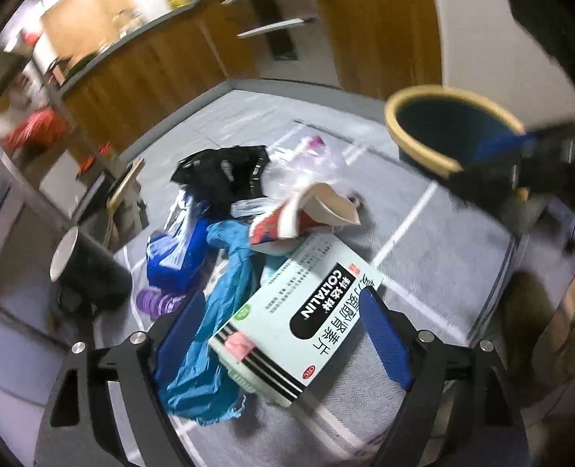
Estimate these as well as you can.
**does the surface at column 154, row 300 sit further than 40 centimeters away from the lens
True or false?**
false

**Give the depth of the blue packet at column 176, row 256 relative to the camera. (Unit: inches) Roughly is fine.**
9 inches

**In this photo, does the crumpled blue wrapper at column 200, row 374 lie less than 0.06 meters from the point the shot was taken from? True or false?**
false

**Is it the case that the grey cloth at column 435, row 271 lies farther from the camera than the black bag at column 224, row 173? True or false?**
false

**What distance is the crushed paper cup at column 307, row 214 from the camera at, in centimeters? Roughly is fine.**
18 centimeters

